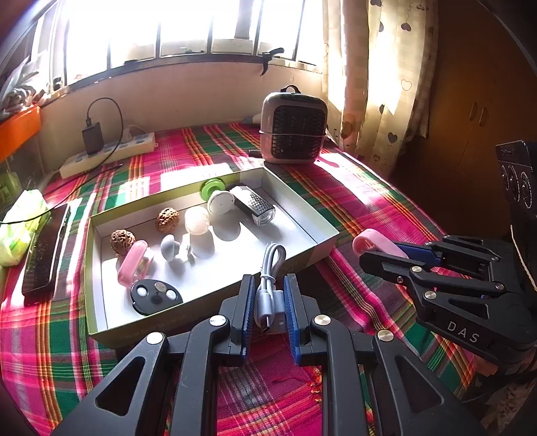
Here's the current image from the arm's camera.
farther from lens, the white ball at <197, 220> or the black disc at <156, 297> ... The white ball
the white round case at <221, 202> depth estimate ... 23.7 cm
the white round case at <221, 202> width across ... 3.4 cm
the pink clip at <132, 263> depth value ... 15.6 cm
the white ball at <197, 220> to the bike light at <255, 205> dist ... 6.9 cm
